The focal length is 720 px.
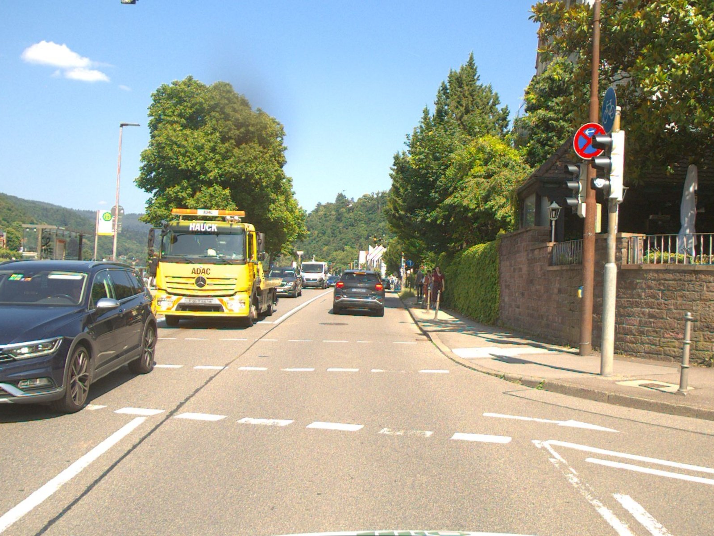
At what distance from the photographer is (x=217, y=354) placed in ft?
41.7

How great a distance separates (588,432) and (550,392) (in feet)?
6.45

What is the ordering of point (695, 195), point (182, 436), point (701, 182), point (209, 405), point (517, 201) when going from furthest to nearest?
point (517, 201), point (701, 182), point (695, 195), point (209, 405), point (182, 436)

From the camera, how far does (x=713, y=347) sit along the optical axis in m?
10.7

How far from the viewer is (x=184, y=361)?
38.8 ft

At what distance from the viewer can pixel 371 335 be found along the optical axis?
676 inches

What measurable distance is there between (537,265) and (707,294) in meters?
5.69

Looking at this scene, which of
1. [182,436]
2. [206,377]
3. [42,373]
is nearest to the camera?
[182,436]

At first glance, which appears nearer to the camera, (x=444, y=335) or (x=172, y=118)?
(x=444, y=335)

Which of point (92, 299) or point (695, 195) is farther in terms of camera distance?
point (695, 195)

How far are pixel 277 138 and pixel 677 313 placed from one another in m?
57.3

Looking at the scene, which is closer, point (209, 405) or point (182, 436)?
point (182, 436)

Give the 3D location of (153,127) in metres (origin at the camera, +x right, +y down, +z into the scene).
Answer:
(-17.67, -11.68, 63.09)

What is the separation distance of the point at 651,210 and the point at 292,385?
13.4 metres

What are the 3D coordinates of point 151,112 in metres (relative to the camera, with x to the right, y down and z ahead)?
(-17.69, -12.78, 62.48)

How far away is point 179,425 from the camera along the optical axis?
692 cm

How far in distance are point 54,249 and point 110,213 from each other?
4377mm

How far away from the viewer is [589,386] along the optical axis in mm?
8498

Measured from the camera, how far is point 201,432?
266 inches

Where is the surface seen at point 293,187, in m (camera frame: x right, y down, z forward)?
(-6.13, -7.35, 69.54)

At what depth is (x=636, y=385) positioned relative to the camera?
8.69 m

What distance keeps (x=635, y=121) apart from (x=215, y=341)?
954 centimetres

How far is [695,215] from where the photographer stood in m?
17.0
